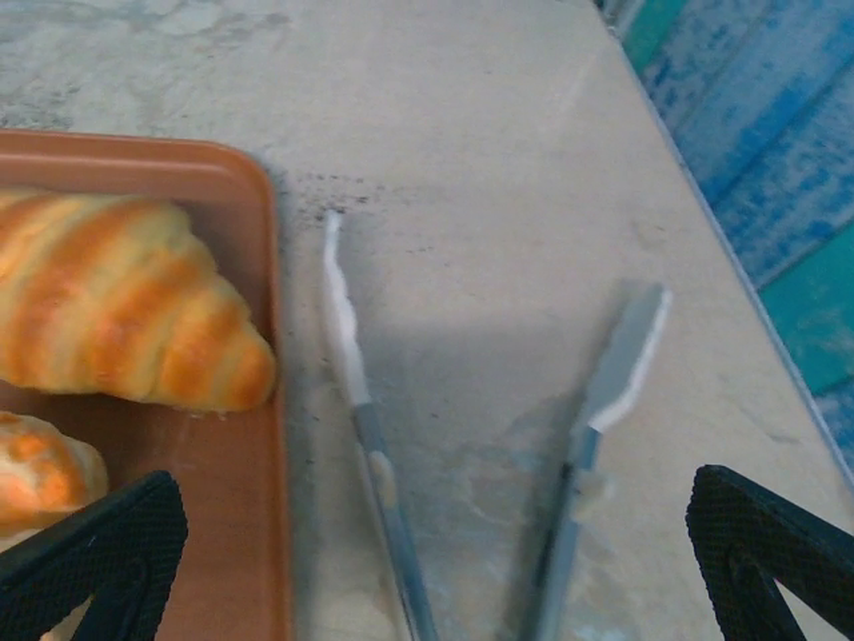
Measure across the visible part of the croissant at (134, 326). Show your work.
Physical span: about 7.1 cm
Endpoints: (130, 398), (143, 196)
Apparent span = sqrt((143 - 130)^2 + (398 - 196)^2) = 202 px
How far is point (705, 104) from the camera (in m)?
0.410
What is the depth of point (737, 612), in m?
0.081
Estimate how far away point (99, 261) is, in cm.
16.6
